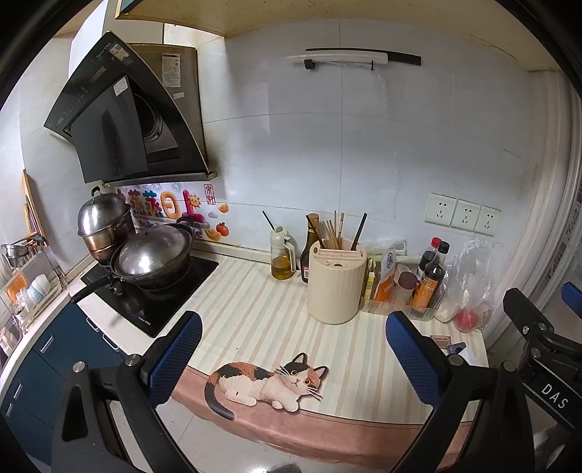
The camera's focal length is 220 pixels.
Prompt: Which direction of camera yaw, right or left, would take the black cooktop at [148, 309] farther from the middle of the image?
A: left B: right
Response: B

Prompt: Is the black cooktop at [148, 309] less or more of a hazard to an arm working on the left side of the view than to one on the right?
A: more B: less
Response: A

